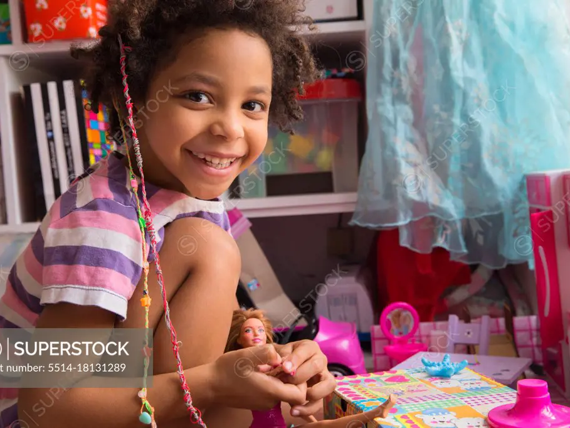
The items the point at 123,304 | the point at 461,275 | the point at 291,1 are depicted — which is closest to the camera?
the point at 123,304

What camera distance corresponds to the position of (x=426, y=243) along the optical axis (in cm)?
122

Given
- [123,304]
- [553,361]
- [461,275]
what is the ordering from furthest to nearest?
1. [461,275]
2. [553,361]
3. [123,304]

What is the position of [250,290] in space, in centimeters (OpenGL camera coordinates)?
(-8, -17, -130)

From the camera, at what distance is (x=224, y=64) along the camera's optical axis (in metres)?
0.61

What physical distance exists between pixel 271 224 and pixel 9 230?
0.68 m

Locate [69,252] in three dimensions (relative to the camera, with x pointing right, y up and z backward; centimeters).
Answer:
(-20, -4, -55)

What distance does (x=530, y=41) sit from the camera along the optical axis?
1.16 metres

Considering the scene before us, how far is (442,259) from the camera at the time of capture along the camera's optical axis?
1.29m

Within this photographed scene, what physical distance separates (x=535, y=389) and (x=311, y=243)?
103 cm

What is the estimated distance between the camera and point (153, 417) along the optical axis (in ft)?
1.79

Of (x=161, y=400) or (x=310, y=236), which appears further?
(x=310, y=236)

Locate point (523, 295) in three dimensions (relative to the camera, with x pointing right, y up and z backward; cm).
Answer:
(53, -18, -130)

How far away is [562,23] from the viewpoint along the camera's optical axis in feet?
3.73

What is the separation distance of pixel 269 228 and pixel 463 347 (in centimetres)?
67

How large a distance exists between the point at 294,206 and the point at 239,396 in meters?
0.78

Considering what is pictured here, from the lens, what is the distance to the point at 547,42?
3.75ft

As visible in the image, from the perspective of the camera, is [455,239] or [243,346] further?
[455,239]

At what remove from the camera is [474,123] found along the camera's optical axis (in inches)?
45.8

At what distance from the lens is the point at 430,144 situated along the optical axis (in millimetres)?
1193

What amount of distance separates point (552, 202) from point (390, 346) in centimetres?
39

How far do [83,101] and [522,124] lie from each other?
0.92 meters

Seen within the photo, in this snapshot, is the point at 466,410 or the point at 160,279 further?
the point at 466,410
